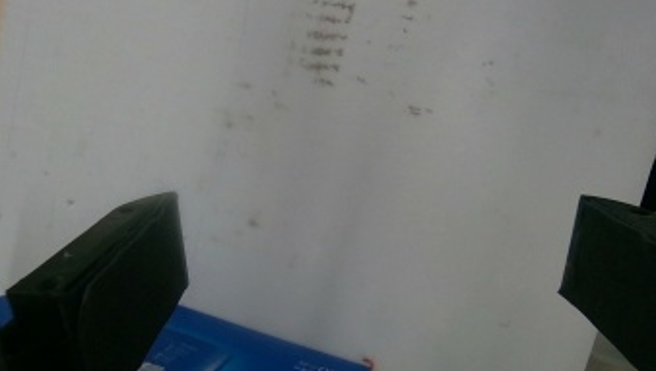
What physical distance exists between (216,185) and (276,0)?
0.14 meters

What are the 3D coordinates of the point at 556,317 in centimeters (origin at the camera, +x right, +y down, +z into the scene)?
(15.9, 9.2, 28.8)

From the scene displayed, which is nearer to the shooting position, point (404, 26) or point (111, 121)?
point (404, 26)

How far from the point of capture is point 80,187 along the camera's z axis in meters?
0.34

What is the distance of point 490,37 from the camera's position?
0.29 metres

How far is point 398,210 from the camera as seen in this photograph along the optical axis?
0.30 meters

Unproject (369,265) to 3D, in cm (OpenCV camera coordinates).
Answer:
(3.1, 5.8, 30.6)

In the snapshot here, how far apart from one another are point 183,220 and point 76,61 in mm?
154

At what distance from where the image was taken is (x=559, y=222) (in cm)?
28.6

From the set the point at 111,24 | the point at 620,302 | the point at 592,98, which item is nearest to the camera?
the point at 620,302

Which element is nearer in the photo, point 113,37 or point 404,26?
point 404,26

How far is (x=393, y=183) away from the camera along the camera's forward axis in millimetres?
302

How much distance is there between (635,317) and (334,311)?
255 millimetres

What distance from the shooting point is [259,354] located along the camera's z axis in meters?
0.29

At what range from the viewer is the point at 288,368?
10.98 inches

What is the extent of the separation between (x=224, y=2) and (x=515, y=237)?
0.27 metres

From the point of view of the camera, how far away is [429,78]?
0.30 metres

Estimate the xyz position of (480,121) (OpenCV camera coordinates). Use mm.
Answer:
(106, -44, 292)

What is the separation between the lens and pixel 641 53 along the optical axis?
0.906 feet

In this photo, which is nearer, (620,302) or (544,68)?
(620,302)

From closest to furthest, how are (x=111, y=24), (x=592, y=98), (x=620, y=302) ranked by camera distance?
(x=620, y=302) < (x=592, y=98) < (x=111, y=24)

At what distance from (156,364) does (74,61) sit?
9.60 inches

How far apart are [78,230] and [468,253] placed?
1.003ft
